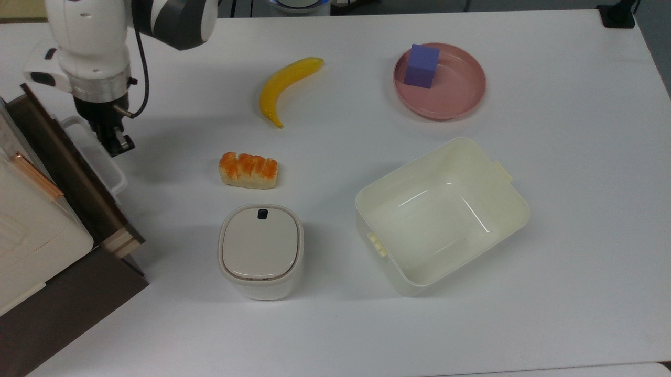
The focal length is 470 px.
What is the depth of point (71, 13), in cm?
52.3
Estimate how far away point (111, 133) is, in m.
0.712
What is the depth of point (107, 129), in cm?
71.7
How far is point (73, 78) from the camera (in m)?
0.607
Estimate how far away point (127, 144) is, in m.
0.727
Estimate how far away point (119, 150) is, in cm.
72.0
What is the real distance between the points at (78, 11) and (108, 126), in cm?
21.7
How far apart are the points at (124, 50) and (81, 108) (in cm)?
11.9
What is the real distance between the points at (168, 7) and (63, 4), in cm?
12.2
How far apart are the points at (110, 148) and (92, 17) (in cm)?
27.1
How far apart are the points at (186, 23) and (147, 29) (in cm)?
6.2
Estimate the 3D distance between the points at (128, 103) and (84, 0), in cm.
21.0
